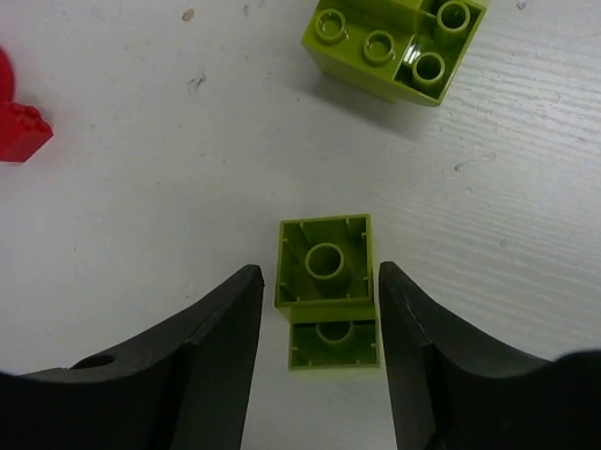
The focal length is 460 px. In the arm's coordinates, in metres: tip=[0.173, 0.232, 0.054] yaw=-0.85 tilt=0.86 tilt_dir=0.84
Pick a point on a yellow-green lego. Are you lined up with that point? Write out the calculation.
Yellow-green lego: at (398, 13)
Going straight down, the gripper lands at: (319, 272)
Offset right in the picture ≈ 0.028 m
Offset up in the picture ≈ 0.074 m
Picture right, in the arm's axes = (cos(yaw), sin(yaw)) = (cos(-0.85), sin(-0.85)) = (0.660, -0.751)
Picture up, in the arm's axes = (-sin(yaw), cos(yaw)) = (0.751, 0.660)
Move = offset right × picture right + offset up × picture up = 0.028 × (0.660, -0.751) + 0.074 × (0.751, 0.660) = (0.074, 0.028) m
New position = tip + move = (0.173, 0.232) + (0.074, 0.028) = (0.247, 0.260) m
Length of the move = √(0.074² + 0.028²) = 0.079 m
Lined up (within 0.02 m)? 0.079 ≥ 0.02, so no
